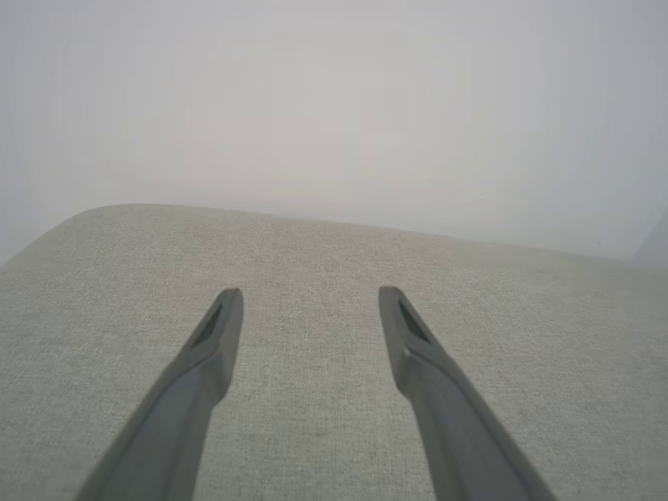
Estimate the depth separation of the spot at pixel (354,138) relative to the spot at pixel (657,308). In centimeters, please. Leave out the unit.
Answer: 21.3
Estimate the depth separation of the spot at pixel (650,170) relative to the spot at pixel (119,123). In centimeters, please. Leave out the unit.
Answer: 10.6
Out of the spot at pixel (338,400) and the spot at pixel (64,213), which one is the farther away?
Answer: spot at pixel (64,213)
Distance of the spot at pixel (502,77) from camera < 30 cm? Write 1 for yes and 0 for no.
Answer: 0
